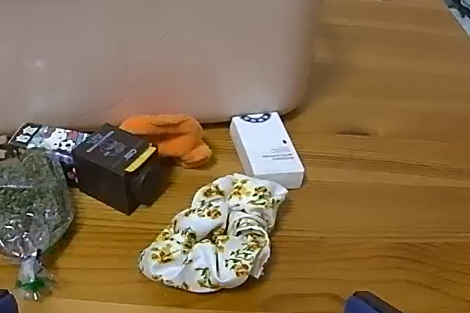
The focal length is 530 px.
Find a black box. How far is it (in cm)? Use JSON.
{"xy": [121, 176], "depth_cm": 28.2}
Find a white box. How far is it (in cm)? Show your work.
Position in the image: (266, 150)
Endpoints: (240, 161), (292, 143)
Apparent size = √((292 - 240)² + (161 - 143)²) = 55 px
Physical size ≈ 3.5 cm
Depth = focal length · physical size / apparent size = 530 · 3.5 / 55 = 33.7 cm
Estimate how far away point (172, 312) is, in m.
0.253
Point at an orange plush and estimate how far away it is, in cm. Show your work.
Position in the image: (171, 134)
Endpoints: (136, 116), (212, 154)
Apparent size = √((212 - 136)² + (154 - 116)²) = 85 px
Physical size ≈ 5.1 cm
Depth = focal length · physical size / apparent size = 530 · 5.1 / 85 = 31.8 cm
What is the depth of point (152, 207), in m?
0.306
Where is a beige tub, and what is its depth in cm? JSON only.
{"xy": [114, 39], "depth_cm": 29.5}
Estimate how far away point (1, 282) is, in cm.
26.5
